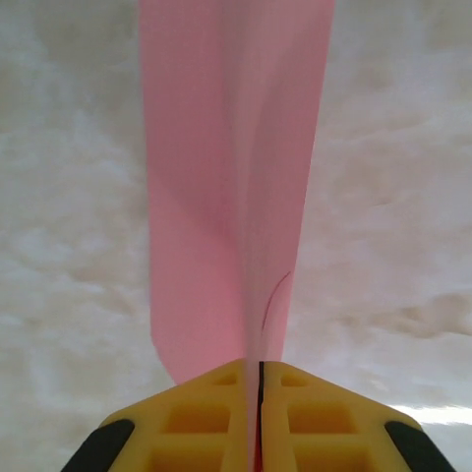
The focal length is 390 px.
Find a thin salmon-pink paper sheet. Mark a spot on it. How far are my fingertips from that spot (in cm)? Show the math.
Where the fingertips would meet: pixel (260, 380), depth ≈ 9.4 cm
Thin salmon-pink paper sheet: pixel (234, 68), depth ≈ 23.5 cm
Forward = object depth − fingertip depth = 23.5 − 9.4 = 14.1 cm
Right of the fingertips ≈ -1.5 cm
Down from the fingertips ≈ -13.9 cm
Straight-line distance = √(forward² + right² + down²) = √(14.1² + (-1.5)² + (-13.9)²) = 19.9 cm
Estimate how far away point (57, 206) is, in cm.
25.9
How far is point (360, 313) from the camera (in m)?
0.24
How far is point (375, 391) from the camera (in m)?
0.24
